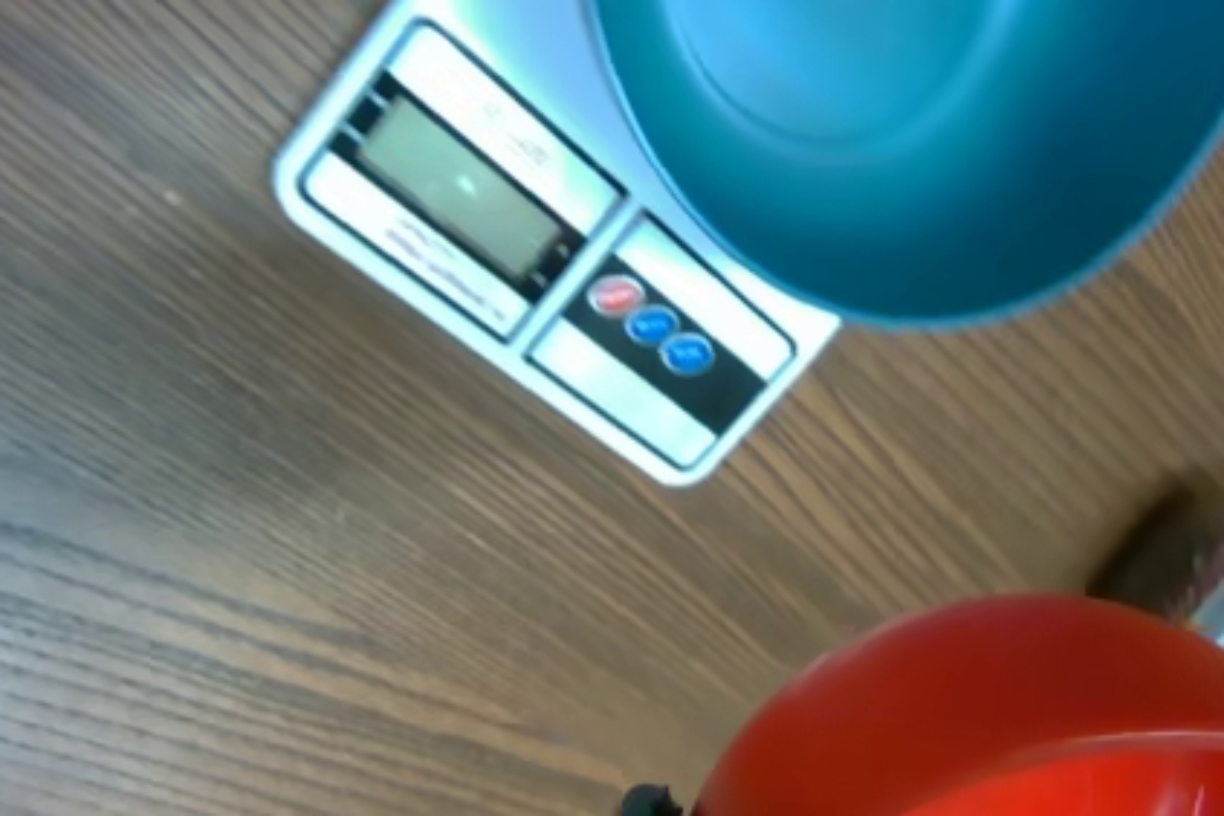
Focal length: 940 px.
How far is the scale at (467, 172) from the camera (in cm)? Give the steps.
Real size ≈ 15.1 cm
Opposite edges: (360, 47), (802, 369)
Size in pixels = √((802 − 360)² + (369 − 47)²) = 547 px
Depth = focal length × real size / size in pixels = 940 × 15.1 / 547 = 25.9 cm
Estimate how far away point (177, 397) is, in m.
0.259
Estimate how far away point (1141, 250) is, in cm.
35.9
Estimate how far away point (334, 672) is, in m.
0.306
